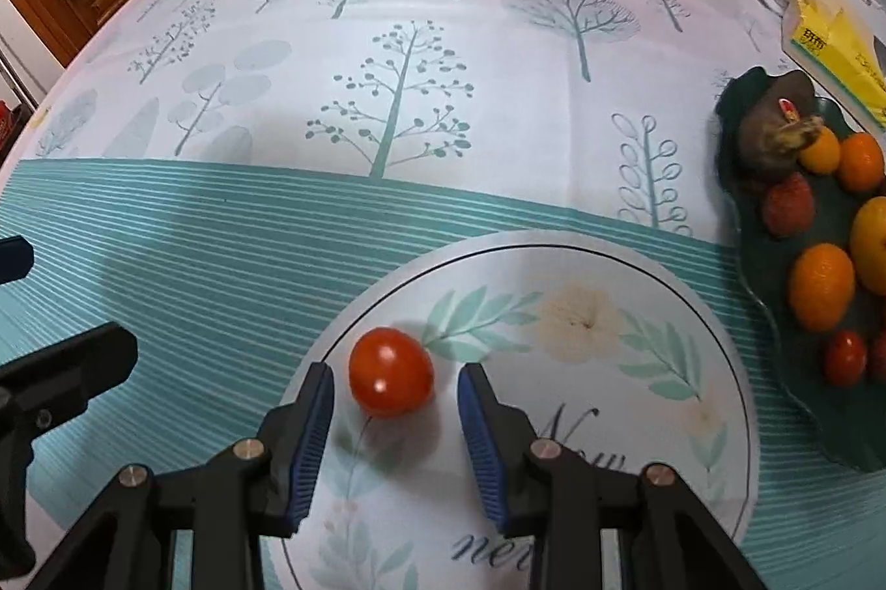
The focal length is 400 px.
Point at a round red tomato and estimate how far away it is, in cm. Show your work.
Pixel: (391, 369)
Edges: (391, 327), (391, 415)
Apparent size = 415 − 327 = 88 px
Physical size ≈ 2.8 cm
Distance from the camera = focal length × physical size ÷ apparent size = 400 × 2.8 ÷ 88 = 12.7 cm
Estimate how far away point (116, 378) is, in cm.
8.9
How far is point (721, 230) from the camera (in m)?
0.14
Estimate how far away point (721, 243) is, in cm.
13.7
